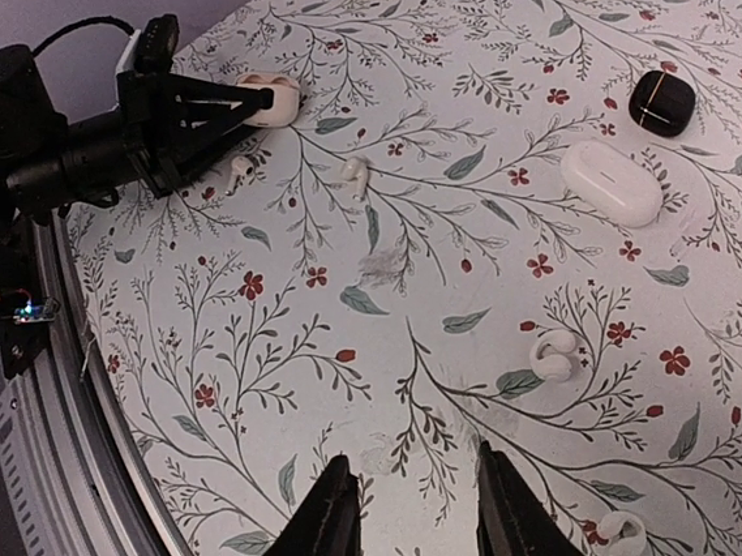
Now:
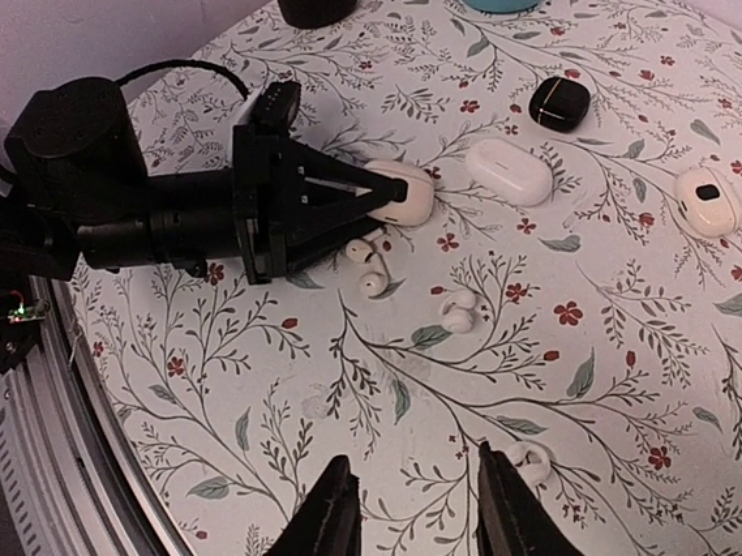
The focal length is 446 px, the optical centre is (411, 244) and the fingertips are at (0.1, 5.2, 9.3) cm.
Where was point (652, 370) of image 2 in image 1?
out of view
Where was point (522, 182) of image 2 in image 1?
[630, 199]
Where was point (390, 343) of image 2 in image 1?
[471, 389]
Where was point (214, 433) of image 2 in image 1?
[252, 481]
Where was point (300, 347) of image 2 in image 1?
[359, 387]
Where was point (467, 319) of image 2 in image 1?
[567, 367]
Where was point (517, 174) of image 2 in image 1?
[625, 189]
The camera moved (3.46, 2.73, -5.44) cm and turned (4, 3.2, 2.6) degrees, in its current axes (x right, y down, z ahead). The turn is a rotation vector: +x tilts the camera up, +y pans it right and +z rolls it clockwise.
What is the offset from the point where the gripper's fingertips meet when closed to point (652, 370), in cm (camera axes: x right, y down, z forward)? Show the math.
Same point in image 1: out of view, so can't triangulate
Depth by eye: about 23.1 cm
Right of the camera: about 14.3 cm
Down from the camera: about 7.5 cm
Offset = (right, down, depth) - fingertips = (14.3, 7.5, 23.1) - (0.1, 5.2, 9.3) = (14.2, 2.3, 13.8) cm
Between the fingers? no
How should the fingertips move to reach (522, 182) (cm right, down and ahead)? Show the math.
Same point in image 1: (630, 199)
Lens distortion: too large to triangulate
Depth by eye: about 29.0 cm
Right of the camera: about 7.4 cm
Down from the camera: about -4.1 cm
Offset = (right, down, depth) - fingertips = (7.4, -4.1, 29.0) - (0.1, 5.2, 9.3) = (7.3, -9.3, 19.7) cm
Between the fingers? no
